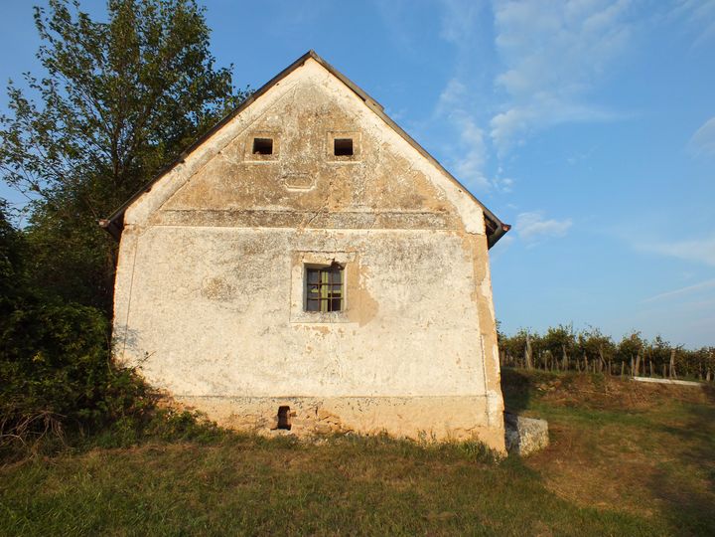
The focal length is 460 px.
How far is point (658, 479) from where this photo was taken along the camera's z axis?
7.56 m

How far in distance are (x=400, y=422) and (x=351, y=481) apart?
6.21ft

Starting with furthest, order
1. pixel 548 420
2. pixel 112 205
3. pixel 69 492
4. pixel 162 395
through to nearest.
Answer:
pixel 112 205 > pixel 548 420 > pixel 162 395 > pixel 69 492

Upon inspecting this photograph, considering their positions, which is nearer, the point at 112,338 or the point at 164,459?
the point at 164,459

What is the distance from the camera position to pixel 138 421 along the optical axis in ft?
24.1

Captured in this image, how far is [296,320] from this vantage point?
804 cm

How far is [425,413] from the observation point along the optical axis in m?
7.78

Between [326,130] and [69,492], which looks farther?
[326,130]

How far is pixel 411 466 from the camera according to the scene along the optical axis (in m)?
6.68

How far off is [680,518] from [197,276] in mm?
8041

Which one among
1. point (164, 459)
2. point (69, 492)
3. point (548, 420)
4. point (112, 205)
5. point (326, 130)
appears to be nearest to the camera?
point (69, 492)

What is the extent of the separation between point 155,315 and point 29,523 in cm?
398

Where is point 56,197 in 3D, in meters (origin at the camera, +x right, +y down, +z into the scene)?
(-8.99, -2.12, 13.61)

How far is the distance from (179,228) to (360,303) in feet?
11.9

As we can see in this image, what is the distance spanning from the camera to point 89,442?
6.70 m

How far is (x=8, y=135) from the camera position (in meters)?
12.8

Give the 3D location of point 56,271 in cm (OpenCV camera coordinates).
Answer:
(-736, 8, 1113)

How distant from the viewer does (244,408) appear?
7.65 meters

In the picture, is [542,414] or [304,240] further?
[542,414]

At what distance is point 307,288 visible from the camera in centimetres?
843

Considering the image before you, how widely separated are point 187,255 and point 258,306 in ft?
5.38

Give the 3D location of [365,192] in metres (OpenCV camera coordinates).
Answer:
(0.16, -1.46, 8.74)

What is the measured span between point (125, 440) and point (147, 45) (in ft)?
41.3
